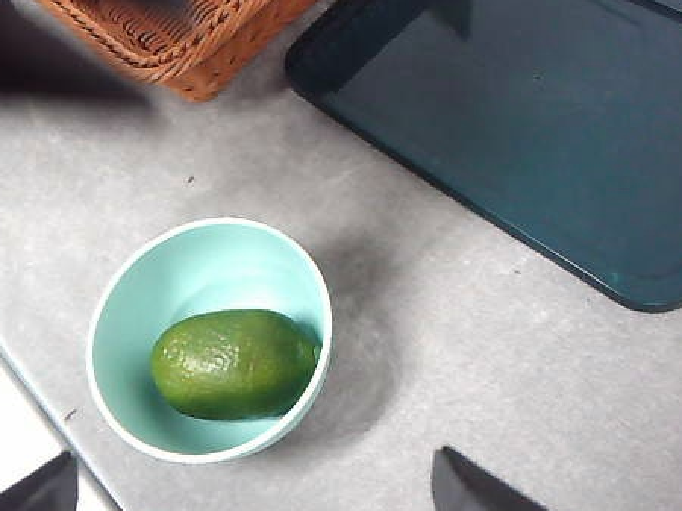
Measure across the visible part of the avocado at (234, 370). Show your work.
Physical size ~ 5.2 cm
Opposite edges: (234, 310), (234, 419)
Apparent size = 419 - 310 = 109 px
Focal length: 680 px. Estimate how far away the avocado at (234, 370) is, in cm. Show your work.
Depth = focal length * physical size / apparent size = 680 * 5.2 / 109 = 32.4 cm
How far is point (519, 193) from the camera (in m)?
0.35
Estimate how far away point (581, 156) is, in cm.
35.3
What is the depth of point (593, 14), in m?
0.38
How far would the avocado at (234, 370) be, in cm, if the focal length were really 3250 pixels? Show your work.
Depth = focal length * physical size / apparent size = 3250 * 5.2 / 109 = 155.0 cm
